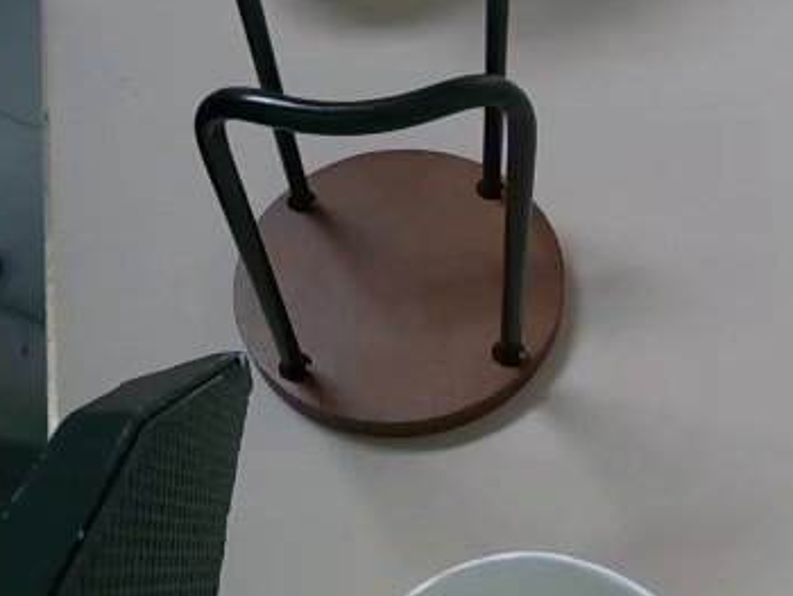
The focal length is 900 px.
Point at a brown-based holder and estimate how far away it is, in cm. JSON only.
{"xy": [415, 259], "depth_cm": 29.1}
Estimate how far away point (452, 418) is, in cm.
26.3
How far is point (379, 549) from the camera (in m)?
0.247
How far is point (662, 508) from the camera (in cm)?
25.3
